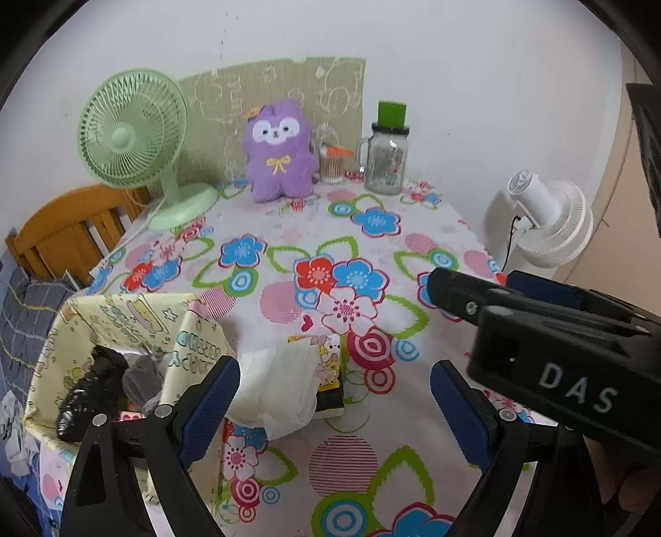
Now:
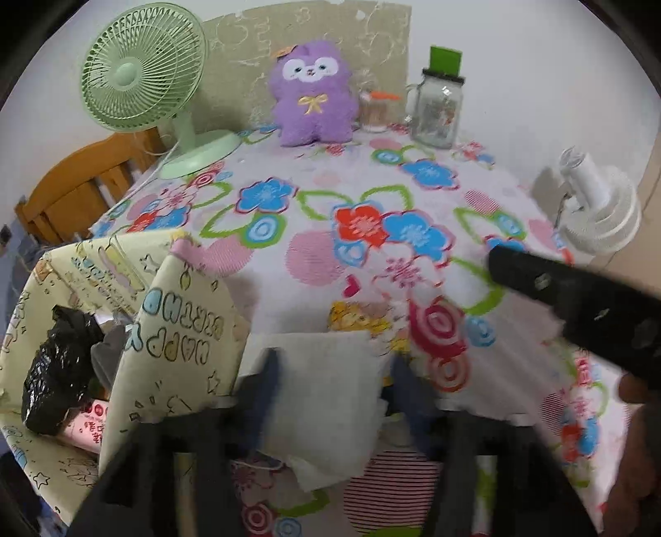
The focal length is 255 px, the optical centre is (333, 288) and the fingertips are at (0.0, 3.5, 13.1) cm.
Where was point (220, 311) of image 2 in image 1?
[218, 344]
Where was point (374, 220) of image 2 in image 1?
[326, 270]
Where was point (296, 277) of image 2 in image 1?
[267, 318]
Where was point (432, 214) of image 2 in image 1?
[373, 260]
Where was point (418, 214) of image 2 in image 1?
[362, 261]
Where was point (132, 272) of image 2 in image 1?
[155, 319]
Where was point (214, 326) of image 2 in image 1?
[215, 354]
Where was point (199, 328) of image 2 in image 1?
[207, 355]
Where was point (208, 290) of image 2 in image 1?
[211, 331]
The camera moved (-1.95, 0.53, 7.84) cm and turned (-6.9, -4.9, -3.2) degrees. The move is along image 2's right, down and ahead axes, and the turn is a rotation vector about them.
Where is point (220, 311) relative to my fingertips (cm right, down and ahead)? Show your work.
Same point in image 1: (218, 344)
Lens distortion: too large to triangulate
Depth ~ 13.1 cm
Right of the camera ~ -6.3 cm
Down from the camera ~ 1.3 cm
From the fingertips = (right, down, depth) - fingertips = (-6.3, 1.3, 13.1) - (0.0, 3.5, 13.1) = (-6.3, -2.2, 0.0) cm
Would closing now pinch that exact spot? no
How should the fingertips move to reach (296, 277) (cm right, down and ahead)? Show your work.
Same point in image 1: (267, 318)
Lens distortion: small
Without the rotation = (267, 318) rotated by (6.9, 4.9, 3.2) degrees = (289, 284)
Disparity in x = 289 - 296 = -7 px, too small to triangulate
Depth ~ 20.6 cm
Right of the camera = (x - centre x) * depth / focal length = (296 - 333) * 20.6 / 255 = -3.0 cm
Down from the camera = (y - centre y) * depth / focal length = (277 - 288) * 20.6 / 255 = -0.9 cm
From the fingertips = (right, down, depth) - fingertips = (-3.0, -0.9, 20.6) - (0.0, 3.5, 13.1) = (-3.0, -4.4, 7.5) cm
Would closing now pinch that exact spot? no
